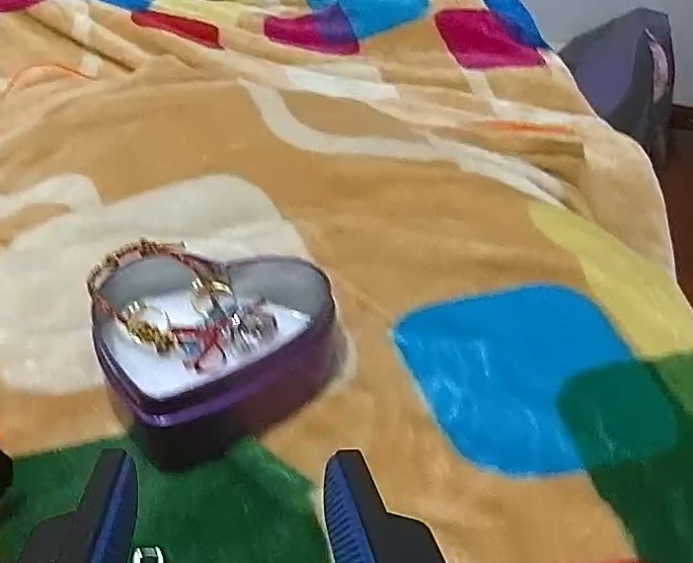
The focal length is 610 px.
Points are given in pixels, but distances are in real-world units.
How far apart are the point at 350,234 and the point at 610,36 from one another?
49.50 inches

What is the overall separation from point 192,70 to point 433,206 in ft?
0.688

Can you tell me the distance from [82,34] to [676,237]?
4.147ft

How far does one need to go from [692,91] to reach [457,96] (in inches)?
52.69

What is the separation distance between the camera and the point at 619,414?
231 millimetres

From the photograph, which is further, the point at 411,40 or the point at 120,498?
the point at 411,40

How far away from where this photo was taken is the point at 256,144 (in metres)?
0.360

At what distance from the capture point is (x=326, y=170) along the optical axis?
0.354m

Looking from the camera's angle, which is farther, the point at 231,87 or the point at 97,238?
the point at 231,87

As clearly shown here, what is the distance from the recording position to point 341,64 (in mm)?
662

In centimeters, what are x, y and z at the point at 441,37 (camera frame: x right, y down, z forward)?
(11.9, -27.9, 66.1)

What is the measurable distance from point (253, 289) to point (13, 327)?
0.410ft

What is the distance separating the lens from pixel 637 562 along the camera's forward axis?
0.177m

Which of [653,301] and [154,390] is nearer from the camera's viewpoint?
[154,390]

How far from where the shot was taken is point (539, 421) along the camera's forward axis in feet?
0.744

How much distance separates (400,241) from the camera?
0.309m

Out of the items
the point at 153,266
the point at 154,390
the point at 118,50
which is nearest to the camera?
the point at 154,390

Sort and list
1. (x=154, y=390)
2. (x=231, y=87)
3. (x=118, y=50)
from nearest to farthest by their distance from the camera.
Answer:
(x=154, y=390) < (x=231, y=87) < (x=118, y=50)

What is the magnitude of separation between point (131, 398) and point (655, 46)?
1377 millimetres

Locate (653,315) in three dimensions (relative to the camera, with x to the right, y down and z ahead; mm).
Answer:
(157, 14, 282)

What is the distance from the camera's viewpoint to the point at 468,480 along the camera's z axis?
205mm

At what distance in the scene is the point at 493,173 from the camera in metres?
0.397

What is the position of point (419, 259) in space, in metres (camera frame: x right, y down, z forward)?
(0.036, -0.011, 0.299)
